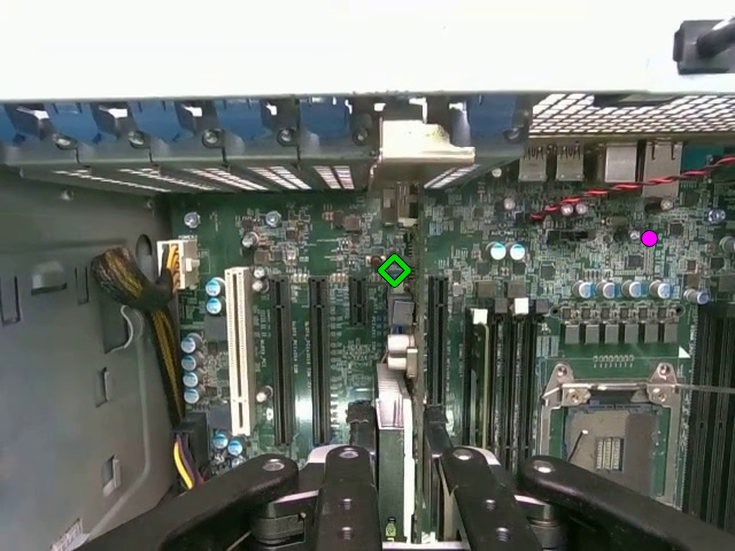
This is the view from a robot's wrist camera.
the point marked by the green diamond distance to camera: 23.4 cm.
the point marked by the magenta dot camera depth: 23.3 cm.
